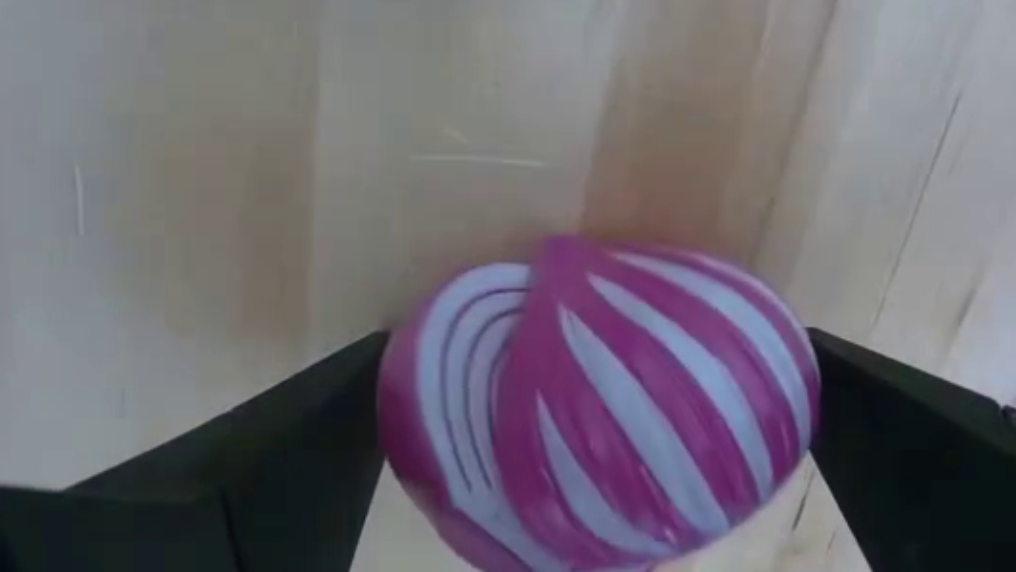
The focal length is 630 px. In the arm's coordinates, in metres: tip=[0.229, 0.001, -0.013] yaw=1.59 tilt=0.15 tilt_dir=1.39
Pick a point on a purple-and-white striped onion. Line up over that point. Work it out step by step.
Purple-and-white striped onion: pixel (594, 414)
Spot straight below the gripper: (594, 353)
Gap right in the picture: about -0.007 m
Gap up in the picture: about 0.009 m (measured in the arm's xy plane; from this camera angle, the point appears below the landing spot)
Picture right, in the arm's axes = (cos(yaw), sin(yaw)) = (cos(1.59), sin(1.59)) = (-0.019, 1.000)
Picture up, in the arm's axes = (-sin(yaw), cos(yaw)) = (-1.000, -0.019)
Move = gap right * picture right + gap up * picture up = -0.007 * (-0.019, 1.000) + 0.009 * (-1.000, -0.019) = (-0.009, -0.007) m
New position = tip + move = (0.229, 0.001) + (-0.009, -0.007) = (0.220, -0.006) m
Length of the move = sqrt((-0.009)^2 + (-0.007)^2) = 0.011 m
Lined up before moving (within 0.02 m)? 0.011 < 0.02, so yes
